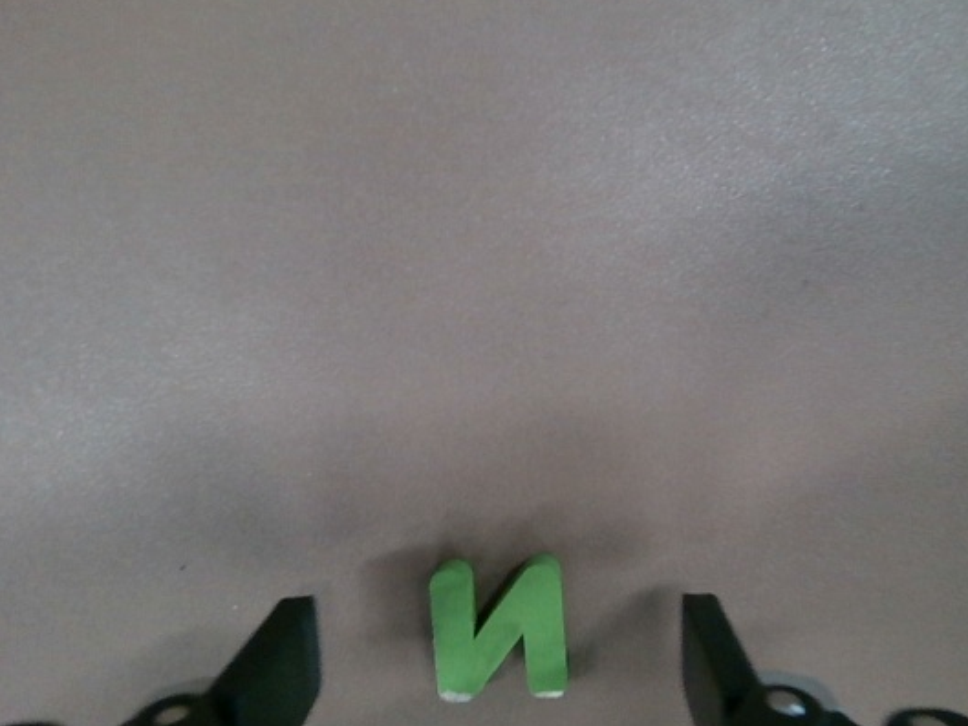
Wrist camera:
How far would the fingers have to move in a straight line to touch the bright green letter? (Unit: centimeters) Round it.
Approximately 1 cm

